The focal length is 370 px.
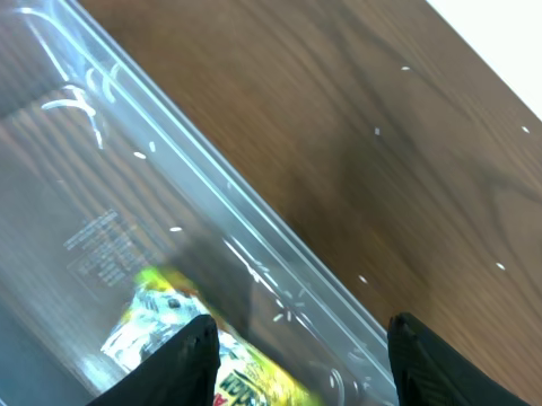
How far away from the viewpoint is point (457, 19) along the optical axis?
1.071 feet

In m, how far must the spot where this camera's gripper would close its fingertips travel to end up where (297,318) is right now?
0.156

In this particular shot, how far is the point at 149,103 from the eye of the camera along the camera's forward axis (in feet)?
0.605

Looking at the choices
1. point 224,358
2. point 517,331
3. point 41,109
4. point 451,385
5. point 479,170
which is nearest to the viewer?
point 451,385

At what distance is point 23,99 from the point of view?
0.817 ft

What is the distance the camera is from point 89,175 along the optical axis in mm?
246

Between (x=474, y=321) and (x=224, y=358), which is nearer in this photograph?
(x=224, y=358)

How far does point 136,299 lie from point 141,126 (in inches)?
4.37

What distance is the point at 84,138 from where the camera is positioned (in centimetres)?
25.1

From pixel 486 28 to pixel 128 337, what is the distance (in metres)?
0.376

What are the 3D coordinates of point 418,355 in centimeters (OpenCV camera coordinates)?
(3.0, 3.1, 7.1)

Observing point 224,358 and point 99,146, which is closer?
point 224,358

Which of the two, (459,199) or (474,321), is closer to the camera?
(474,321)

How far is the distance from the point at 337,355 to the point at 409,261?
0.297ft

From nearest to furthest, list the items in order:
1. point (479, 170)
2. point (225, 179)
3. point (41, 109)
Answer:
1. point (225, 179)
2. point (41, 109)
3. point (479, 170)

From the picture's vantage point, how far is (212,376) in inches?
3.64

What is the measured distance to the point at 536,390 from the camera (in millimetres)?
264

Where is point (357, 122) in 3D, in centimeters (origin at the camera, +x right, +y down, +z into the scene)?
(7.1, -6.6, 29.3)

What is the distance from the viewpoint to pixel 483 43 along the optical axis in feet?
1.054

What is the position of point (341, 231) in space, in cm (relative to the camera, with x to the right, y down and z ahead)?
(5.3, 2.1, 26.9)

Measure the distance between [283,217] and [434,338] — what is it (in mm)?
194

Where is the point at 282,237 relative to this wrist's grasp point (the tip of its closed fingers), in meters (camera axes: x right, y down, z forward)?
(-0.002, -0.018, 0.073)

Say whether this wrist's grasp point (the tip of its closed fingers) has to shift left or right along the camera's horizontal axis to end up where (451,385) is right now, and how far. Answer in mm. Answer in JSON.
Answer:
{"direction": "right", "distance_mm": 22}

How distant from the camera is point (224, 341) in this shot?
0.228 meters

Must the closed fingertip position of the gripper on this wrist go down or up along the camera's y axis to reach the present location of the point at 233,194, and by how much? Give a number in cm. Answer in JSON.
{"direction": "up", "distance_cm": 3.8}

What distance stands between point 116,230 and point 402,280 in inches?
7.93
